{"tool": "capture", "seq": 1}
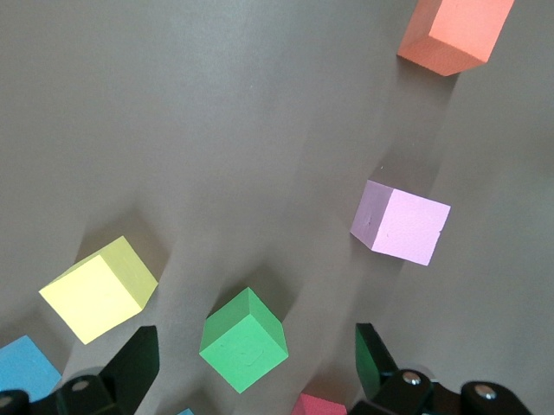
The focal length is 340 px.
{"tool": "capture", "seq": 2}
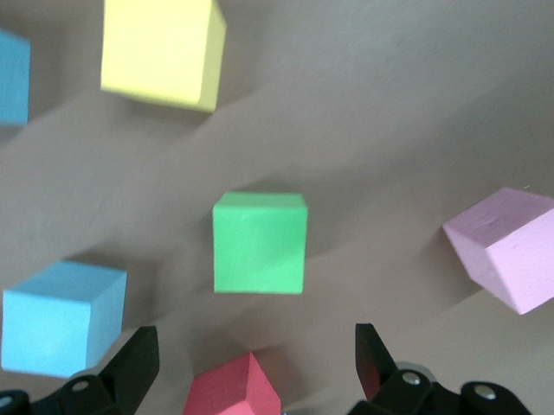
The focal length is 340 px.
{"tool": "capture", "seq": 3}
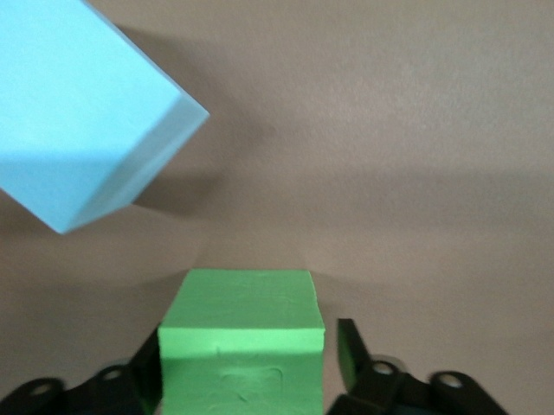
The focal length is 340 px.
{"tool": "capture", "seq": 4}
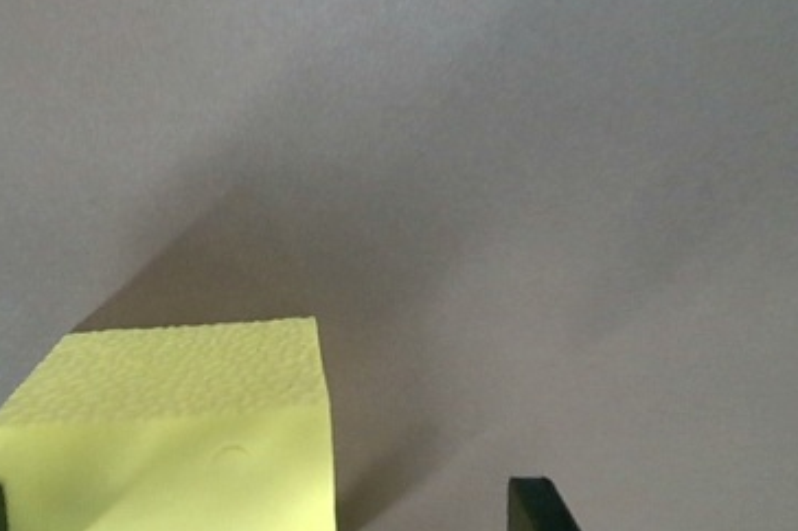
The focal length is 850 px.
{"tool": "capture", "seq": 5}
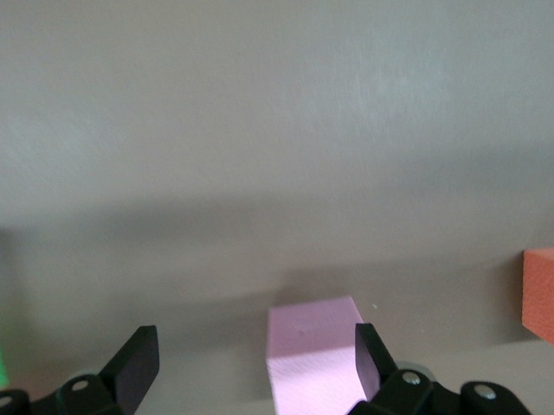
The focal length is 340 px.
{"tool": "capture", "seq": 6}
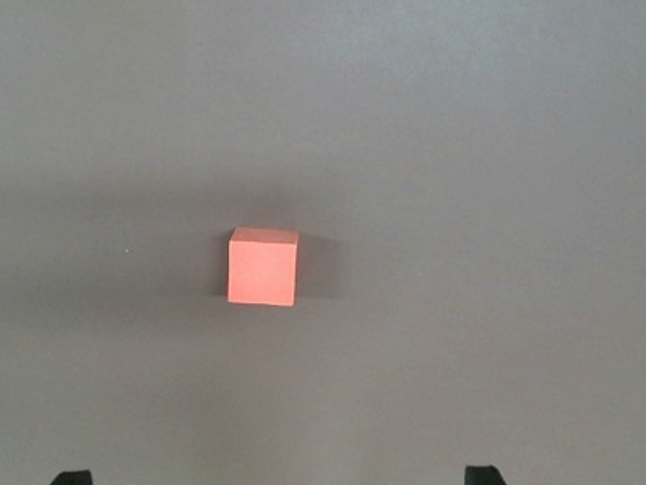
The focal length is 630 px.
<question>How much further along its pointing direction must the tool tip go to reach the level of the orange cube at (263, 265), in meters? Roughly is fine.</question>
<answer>0.42 m.</answer>
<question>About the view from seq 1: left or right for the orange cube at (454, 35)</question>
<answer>Right.</answer>
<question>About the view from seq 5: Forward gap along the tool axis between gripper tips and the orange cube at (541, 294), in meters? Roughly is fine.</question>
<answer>0.06 m.</answer>
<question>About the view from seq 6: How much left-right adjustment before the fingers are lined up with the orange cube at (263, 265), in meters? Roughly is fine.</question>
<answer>Left 0.04 m.</answer>
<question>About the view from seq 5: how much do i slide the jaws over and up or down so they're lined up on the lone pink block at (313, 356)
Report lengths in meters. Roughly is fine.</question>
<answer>Right 0.03 m; down 0.03 m.</answer>
